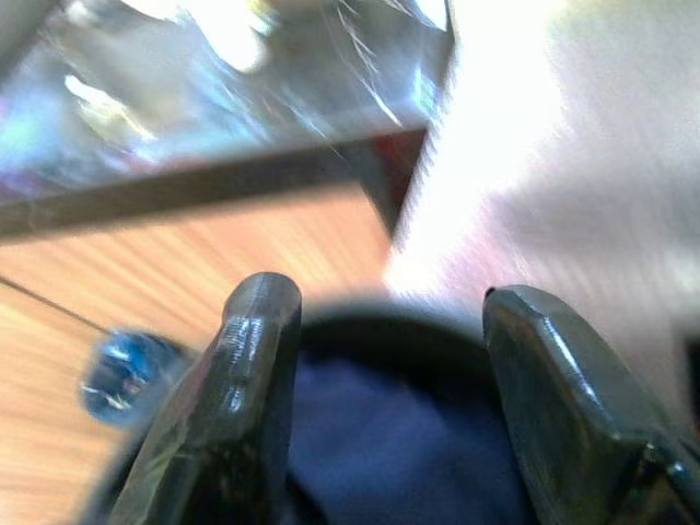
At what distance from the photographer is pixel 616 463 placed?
58 millimetres

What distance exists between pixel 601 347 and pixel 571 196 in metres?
0.140

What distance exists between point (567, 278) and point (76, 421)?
3.196 ft

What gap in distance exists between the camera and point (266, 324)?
73 mm

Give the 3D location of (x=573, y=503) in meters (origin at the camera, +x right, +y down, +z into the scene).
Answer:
(0.033, 0.036, 0.066)

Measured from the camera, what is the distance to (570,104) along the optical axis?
0.178 meters

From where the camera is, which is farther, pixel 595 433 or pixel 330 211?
pixel 330 211

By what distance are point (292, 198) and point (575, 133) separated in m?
0.363

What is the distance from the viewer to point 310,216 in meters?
0.529

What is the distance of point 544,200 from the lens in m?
0.198

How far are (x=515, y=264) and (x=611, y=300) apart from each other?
45mm

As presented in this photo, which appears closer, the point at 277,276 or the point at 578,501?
the point at 578,501

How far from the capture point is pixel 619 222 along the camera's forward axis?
19.0cm

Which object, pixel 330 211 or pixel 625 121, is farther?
pixel 330 211

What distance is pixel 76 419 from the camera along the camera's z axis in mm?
870

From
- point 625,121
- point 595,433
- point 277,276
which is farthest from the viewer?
point 625,121

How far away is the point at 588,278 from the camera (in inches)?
8.03

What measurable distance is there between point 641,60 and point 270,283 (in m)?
0.162

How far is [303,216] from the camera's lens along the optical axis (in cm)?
53.2

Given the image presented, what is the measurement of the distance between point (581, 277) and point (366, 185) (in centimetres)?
28.3

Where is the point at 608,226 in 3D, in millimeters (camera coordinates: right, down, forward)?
(110, -15, 192)

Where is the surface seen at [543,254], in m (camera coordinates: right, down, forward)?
(0.088, -0.003, 0.208)

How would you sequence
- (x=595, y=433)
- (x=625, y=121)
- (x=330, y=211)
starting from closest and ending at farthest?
(x=595, y=433)
(x=625, y=121)
(x=330, y=211)
